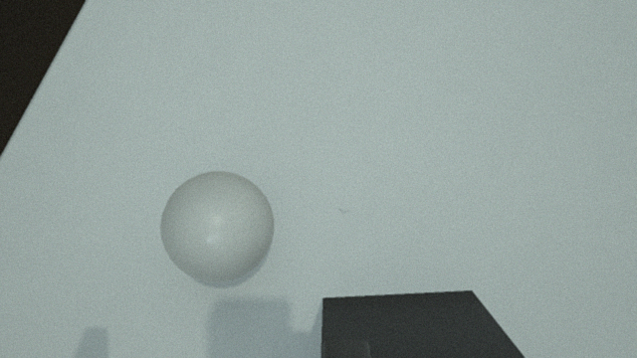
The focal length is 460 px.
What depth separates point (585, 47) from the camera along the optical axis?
0.609 ft

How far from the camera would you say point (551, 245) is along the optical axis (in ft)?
0.65

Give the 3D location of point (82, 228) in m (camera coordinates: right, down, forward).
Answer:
(-0.104, 0.022, 0.202)

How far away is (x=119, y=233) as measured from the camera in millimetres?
202

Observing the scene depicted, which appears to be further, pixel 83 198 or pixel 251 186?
pixel 83 198

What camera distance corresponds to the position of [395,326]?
17.2 cm

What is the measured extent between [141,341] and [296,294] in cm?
7.4

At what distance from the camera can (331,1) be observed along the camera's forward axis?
0.18 m

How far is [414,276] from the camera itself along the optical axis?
0.20m

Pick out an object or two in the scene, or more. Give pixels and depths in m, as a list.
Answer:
- ball (217, 227): 0.157 m

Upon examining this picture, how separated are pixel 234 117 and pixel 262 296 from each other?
0.262 feet

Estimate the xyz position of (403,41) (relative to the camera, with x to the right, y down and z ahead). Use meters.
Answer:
(0.035, -0.056, 0.187)

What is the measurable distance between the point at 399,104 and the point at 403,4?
0.04 meters

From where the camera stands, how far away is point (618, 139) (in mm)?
191

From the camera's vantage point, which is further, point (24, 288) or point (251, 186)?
point (24, 288)

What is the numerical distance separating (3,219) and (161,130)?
82mm

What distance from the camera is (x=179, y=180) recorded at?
197 mm
